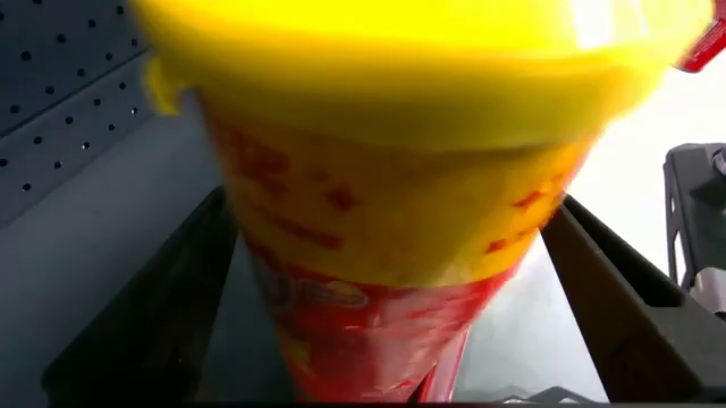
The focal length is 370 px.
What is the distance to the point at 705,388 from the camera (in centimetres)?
6.3

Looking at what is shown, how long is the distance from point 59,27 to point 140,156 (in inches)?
3.89

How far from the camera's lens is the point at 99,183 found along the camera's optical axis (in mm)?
284

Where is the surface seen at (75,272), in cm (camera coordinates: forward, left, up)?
(23.7, 18.4, -3.9)

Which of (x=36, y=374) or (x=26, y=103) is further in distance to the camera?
(x=26, y=103)

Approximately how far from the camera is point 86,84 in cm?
27.7

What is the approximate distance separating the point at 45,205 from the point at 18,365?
0.117 m

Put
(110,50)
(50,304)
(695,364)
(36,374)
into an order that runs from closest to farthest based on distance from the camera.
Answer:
(695,364) < (36,374) < (50,304) < (110,50)

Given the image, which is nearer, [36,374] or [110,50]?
[36,374]

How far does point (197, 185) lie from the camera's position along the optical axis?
0.289 metres

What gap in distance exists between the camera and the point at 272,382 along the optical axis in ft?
0.673

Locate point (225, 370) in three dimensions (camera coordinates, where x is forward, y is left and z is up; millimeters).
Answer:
(206, 76, -88)

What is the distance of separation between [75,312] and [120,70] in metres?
0.190

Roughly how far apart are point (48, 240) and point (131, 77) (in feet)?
0.472

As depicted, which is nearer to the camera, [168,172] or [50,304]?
[50,304]

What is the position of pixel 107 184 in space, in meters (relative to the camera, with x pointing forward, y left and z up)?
(0.284, 0.196, 0.021)

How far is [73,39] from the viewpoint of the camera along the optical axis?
0.256m

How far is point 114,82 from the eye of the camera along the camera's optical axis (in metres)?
0.293

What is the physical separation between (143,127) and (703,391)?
379mm

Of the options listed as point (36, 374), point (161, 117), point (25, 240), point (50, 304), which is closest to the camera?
point (36, 374)

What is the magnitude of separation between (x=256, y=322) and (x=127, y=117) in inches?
8.63

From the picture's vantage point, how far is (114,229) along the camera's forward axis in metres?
0.258

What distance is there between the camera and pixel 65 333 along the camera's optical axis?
0.699 ft
